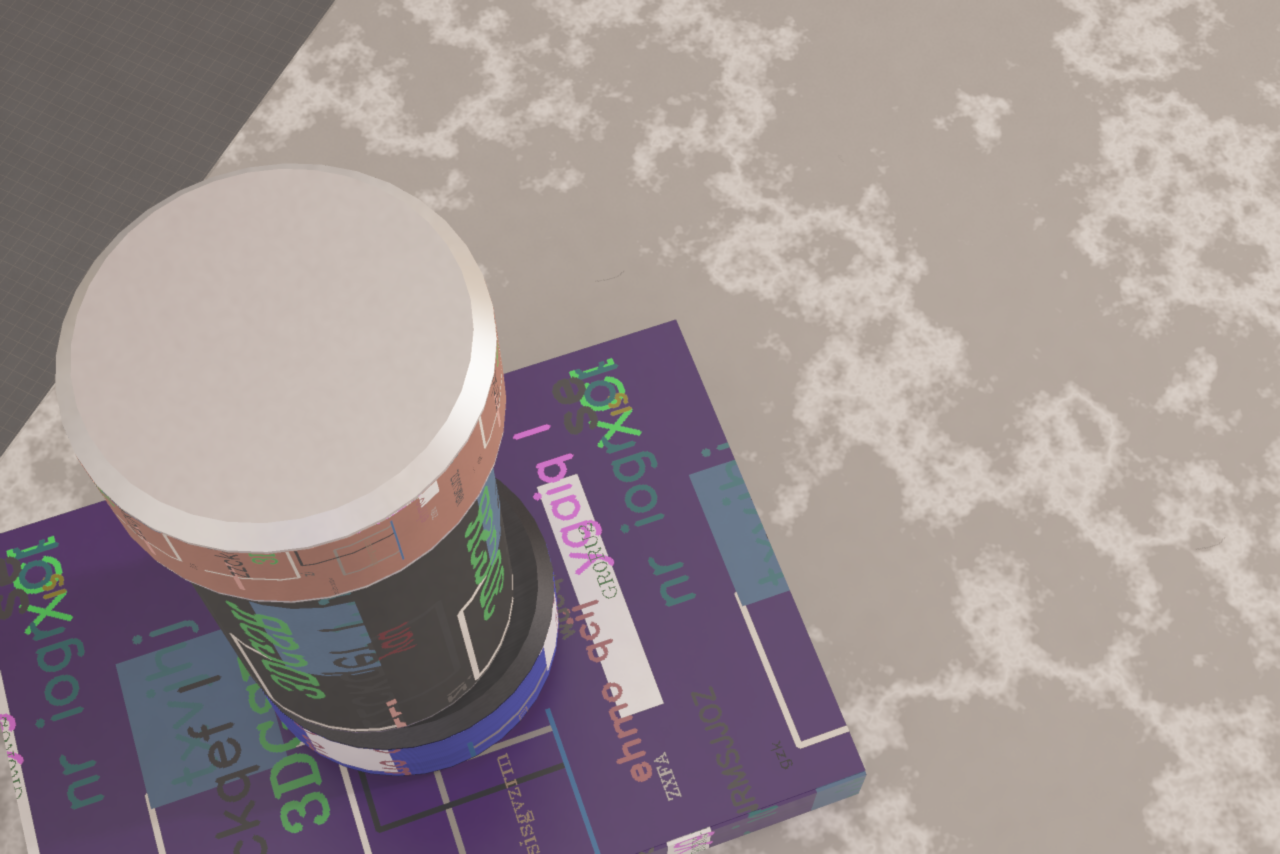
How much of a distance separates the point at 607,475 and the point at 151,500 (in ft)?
0.703

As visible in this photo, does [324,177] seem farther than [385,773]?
No

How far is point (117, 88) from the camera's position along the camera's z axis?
140.7cm

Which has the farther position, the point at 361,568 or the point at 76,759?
the point at 76,759

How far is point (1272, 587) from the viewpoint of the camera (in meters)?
0.538

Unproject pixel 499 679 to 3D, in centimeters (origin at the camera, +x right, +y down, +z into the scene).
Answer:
(-3.6, 6.5, 46.7)

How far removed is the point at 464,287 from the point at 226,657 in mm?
199

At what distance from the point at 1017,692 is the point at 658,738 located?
109 millimetres

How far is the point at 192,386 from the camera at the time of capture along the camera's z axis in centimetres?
34.1

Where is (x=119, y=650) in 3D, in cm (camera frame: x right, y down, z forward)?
(-14.6, 6.3, 50.8)

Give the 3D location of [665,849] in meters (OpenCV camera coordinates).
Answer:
(0.007, 0.114, 0.487)

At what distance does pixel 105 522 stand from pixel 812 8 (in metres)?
0.297

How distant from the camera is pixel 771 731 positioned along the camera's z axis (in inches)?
19.57

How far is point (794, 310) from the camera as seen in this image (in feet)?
1.901

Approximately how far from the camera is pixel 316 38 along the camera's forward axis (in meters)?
0.626

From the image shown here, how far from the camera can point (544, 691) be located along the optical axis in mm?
502

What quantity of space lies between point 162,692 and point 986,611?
238 mm

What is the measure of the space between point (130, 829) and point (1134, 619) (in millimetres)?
292

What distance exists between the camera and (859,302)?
1.905 feet

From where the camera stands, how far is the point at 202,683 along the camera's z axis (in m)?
0.503

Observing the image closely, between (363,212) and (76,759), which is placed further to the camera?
(76,759)
